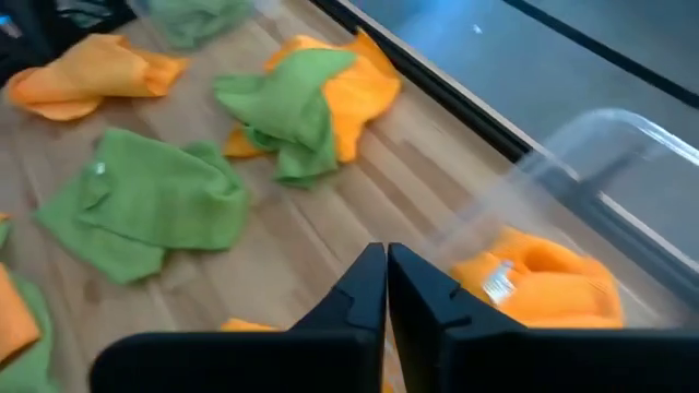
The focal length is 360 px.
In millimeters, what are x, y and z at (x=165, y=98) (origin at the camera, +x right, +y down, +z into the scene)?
(-286, -148, 528)

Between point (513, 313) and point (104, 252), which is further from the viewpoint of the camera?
point (104, 252)

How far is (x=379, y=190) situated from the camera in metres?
0.421

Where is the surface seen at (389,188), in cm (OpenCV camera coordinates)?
(3.9, -1.1, 42.1)

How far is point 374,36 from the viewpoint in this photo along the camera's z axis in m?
0.522

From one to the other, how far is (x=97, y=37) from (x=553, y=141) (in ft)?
2.152

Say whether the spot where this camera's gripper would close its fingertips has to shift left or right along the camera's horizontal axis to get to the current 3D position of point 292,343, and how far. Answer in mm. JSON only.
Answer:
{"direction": "left", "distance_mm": 17}

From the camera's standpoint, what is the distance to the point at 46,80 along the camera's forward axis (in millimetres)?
526

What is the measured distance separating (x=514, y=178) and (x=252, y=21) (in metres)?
0.528

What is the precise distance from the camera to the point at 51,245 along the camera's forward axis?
1.414ft

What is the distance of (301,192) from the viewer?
43.0 cm

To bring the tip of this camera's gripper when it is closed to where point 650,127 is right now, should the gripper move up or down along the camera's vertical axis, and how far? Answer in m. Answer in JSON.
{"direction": "up", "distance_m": 0.069}

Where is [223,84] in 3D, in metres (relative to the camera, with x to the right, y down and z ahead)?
(-0.196, -0.166, 0.520)

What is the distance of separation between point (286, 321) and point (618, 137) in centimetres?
33.5

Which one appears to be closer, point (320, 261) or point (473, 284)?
point (473, 284)

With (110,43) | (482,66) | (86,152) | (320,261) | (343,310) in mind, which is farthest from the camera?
(482,66)

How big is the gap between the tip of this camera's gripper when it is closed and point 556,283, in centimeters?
19.0

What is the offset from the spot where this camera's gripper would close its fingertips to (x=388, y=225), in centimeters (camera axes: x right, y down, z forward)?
(2.5, 1.3, 29.0)

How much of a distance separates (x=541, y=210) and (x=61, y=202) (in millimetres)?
586

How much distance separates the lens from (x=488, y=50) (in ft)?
5.535

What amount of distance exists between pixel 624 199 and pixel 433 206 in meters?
0.190

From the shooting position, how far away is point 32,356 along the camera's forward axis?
346mm

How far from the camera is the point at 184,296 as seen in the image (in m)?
0.386

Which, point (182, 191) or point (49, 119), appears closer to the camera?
point (182, 191)

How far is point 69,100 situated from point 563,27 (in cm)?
198.2

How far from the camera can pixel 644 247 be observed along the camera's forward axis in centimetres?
34.6

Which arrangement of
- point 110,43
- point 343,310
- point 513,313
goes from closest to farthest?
point 343,310, point 513,313, point 110,43
